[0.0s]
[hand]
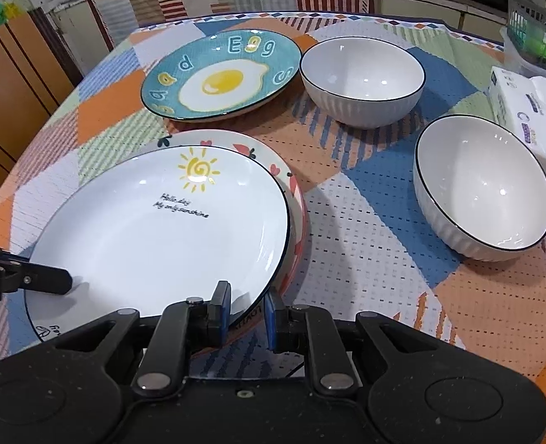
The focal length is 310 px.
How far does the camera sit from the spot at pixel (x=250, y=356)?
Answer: 19.7 centimetres
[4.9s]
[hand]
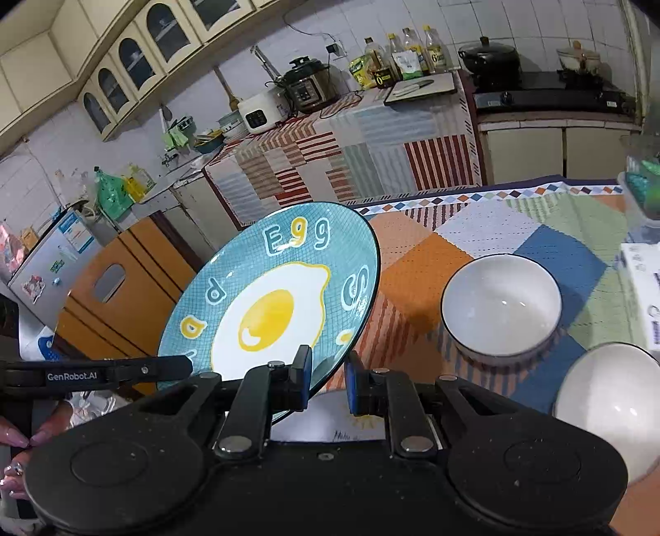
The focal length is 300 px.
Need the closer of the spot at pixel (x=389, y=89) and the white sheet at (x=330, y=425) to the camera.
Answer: the white sheet at (x=330, y=425)
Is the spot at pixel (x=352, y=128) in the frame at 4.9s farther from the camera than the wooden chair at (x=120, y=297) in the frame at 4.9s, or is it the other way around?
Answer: the spot at pixel (x=352, y=128) in the frame at 4.9s
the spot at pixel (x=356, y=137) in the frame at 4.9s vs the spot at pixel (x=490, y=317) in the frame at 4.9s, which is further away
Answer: the spot at pixel (x=356, y=137) in the frame at 4.9s
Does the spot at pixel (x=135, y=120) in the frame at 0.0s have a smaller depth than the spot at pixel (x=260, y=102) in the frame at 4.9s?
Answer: yes
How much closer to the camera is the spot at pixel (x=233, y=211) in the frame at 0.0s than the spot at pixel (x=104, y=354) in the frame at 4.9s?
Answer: 31.5 centimetres
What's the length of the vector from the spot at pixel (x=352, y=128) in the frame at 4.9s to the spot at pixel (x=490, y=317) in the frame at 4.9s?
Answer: 105.7 centimetres
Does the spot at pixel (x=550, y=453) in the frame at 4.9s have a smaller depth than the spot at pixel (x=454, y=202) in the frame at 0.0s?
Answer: yes
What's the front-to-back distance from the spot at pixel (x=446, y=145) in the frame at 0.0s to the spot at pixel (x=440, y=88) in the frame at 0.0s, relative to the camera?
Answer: 9.7 centimetres
